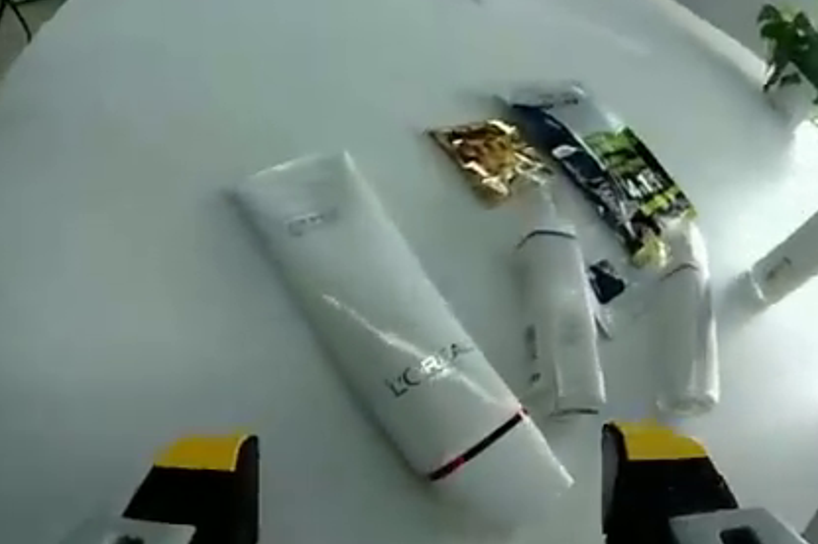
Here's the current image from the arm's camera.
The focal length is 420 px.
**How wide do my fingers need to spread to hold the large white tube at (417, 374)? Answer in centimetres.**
4.8 centimetres, roughly.

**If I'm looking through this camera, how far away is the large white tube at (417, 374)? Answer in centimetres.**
Looks like 13.7 centimetres.

